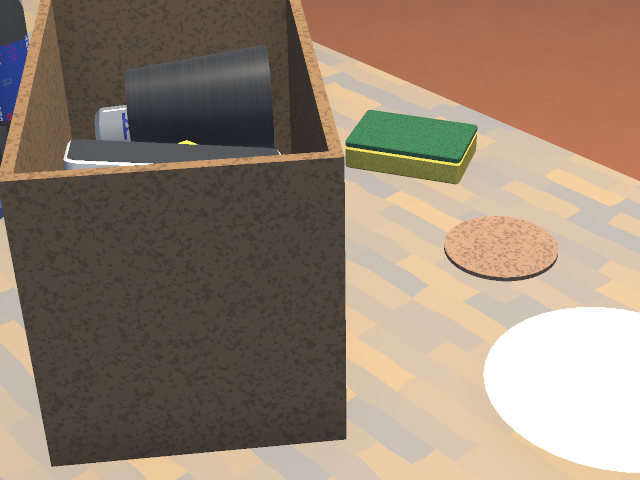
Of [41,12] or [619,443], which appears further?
[41,12]

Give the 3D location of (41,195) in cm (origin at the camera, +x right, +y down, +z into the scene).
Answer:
(-16.1, -2.6, 67.3)

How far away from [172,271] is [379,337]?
0.777ft

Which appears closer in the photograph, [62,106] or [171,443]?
[171,443]

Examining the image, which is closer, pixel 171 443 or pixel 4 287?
pixel 171 443

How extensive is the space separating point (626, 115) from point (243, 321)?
2.155 meters

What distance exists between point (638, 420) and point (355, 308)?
0.239 meters

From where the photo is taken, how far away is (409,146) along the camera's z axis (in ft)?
3.604

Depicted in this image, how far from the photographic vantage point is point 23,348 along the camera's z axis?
894 mm

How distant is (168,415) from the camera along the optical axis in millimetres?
771

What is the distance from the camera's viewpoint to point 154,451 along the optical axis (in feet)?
2.581

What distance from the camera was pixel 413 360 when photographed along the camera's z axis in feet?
2.864

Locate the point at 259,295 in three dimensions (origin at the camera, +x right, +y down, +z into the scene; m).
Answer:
(-0.038, 0.035, 0.729)

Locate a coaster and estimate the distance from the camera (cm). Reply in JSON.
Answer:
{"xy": [501, 248], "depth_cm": 99.3}

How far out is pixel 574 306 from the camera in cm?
92.7

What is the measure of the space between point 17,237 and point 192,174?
111 millimetres

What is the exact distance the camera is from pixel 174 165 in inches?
26.69

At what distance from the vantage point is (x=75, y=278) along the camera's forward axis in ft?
2.317
